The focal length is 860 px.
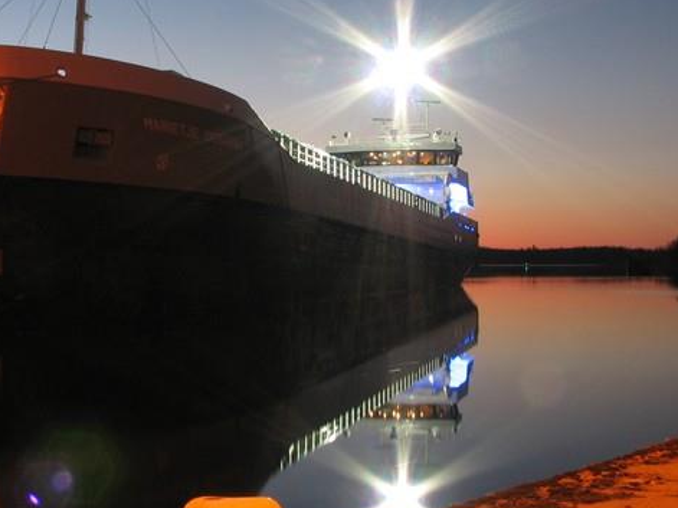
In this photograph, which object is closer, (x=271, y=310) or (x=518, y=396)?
(x=518, y=396)

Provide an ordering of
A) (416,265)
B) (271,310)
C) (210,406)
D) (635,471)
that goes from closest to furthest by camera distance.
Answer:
(635,471) → (210,406) → (271,310) → (416,265)

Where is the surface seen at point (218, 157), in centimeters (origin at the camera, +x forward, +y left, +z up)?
(2257, 319, 254)

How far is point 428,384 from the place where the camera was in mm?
15917

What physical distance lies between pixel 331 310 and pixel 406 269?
1431cm

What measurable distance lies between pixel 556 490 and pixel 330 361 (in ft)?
38.3

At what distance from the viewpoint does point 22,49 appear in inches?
751

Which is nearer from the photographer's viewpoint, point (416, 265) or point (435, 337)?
point (435, 337)

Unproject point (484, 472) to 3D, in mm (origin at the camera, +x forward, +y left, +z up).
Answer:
(9168, -1510, -2290)

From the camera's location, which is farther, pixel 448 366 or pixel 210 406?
pixel 448 366

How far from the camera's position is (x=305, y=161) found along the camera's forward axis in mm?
31289

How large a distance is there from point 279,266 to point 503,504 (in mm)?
20435

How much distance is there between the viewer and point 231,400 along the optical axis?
1261cm

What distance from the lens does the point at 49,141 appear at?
19.1m

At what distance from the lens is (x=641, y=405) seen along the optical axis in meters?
14.8

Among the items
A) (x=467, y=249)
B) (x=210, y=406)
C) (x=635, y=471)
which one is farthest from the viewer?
(x=467, y=249)

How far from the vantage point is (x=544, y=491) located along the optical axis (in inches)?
247

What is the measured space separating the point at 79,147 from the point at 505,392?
35.7ft

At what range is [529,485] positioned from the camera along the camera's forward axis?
21.7 ft

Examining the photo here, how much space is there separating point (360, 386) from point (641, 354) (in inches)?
451

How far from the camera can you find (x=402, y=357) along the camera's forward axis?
798 inches

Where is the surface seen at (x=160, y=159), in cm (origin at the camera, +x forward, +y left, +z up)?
(2073, 434, 231)

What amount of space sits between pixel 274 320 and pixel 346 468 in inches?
639
